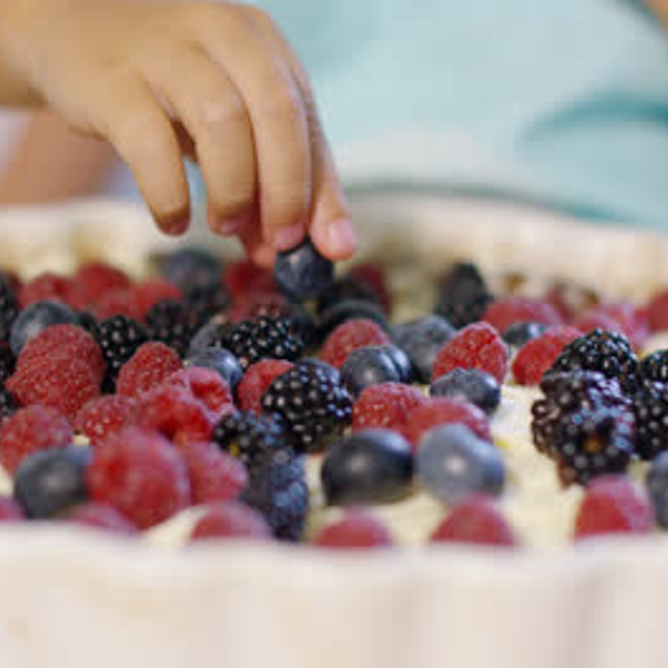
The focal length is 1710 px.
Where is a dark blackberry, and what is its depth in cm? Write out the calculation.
Position in the image: (570, 401)
Edge pixels: (532, 421), (613, 380)
Size in pixels = sqrt((613 - 532)^2 + (421 - 380)^2) = 91 px
Physical size: about 1.8 cm
Depth = focal length * physical size / size in pixels = 1710 * 1.8 / 91 = 33.8 cm
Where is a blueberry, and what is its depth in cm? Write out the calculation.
Position in the image: (368, 469)
Edge pixels: (322, 484), (411, 456)
Size in pixels = sqrt((411 - 322)^2 + (484 - 456)^2) = 93 px
Physical size: about 1.7 cm
Depth = focal length * physical size / size in pixels = 1710 * 1.7 / 93 = 31.3 cm
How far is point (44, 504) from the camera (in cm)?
31.3
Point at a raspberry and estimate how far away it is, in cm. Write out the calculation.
Position in the image: (140, 476)
Edge pixels: (97, 449), (188, 504)
Size in pixels = sqrt((188 - 97)^2 + (504 - 449)^2) = 106 px
Physical size: about 1.9 cm
Depth = focal length * physical size / size in pixels = 1710 * 1.9 / 106 = 30.7 cm
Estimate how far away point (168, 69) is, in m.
0.370
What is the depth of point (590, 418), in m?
0.329
